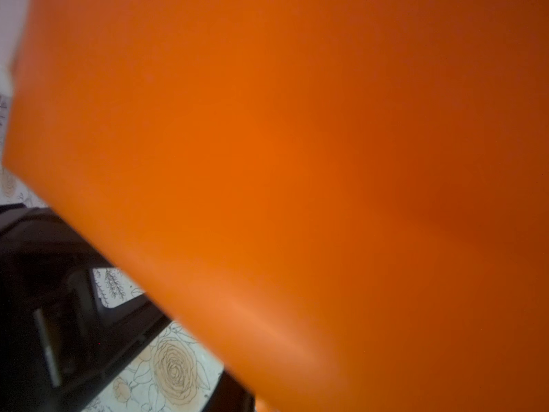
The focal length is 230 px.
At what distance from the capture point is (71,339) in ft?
0.28

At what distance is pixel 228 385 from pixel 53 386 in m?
0.07

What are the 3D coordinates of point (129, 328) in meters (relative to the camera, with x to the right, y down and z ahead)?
(-0.063, 0.050, 0.100)

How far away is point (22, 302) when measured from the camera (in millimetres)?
69

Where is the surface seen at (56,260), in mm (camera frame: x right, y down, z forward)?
(-71, 17, 75)

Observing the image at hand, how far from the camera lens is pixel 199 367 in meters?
0.14

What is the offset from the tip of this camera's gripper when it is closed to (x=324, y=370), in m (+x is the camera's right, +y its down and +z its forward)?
(0.011, -0.020, -0.052)

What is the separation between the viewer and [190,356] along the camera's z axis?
0.462 feet

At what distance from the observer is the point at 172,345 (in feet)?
0.48

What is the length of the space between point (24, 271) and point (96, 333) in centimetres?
4.3

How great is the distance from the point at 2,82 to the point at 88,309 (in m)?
0.08

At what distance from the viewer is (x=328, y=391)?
0.141 feet

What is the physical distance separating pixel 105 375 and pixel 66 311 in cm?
2.8

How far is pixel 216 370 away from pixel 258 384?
0.10 meters

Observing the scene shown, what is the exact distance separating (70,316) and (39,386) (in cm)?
1.9

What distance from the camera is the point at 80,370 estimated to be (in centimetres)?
8.4

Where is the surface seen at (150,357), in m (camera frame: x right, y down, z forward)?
(-0.082, 0.094, 0.154)

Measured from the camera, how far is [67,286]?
79 millimetres

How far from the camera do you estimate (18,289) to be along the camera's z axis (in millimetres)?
68
